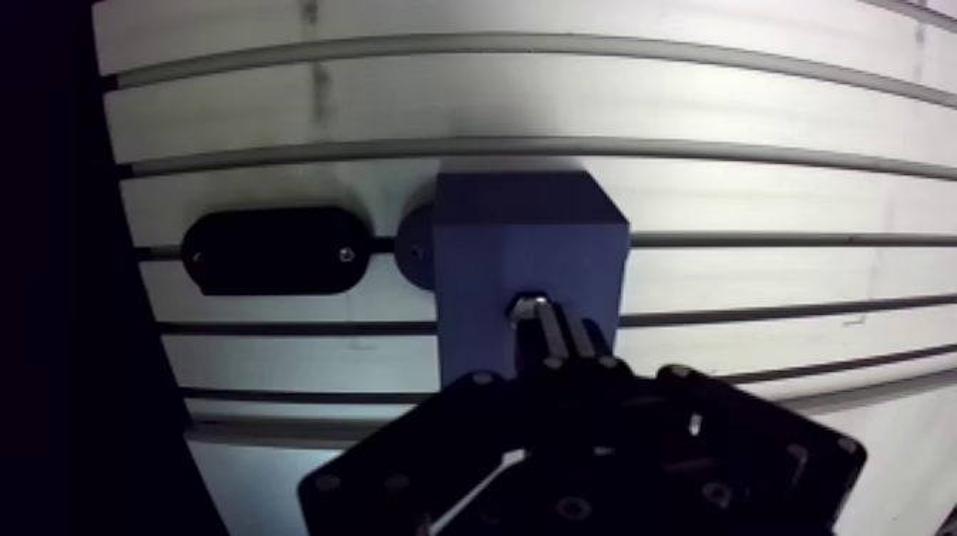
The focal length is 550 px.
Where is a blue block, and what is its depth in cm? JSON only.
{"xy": [530, 225], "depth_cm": 20.0}
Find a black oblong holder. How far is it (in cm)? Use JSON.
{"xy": [274, 251], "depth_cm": 26.6}
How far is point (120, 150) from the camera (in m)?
0.251
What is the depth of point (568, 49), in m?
0.240
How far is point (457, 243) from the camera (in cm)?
20.2
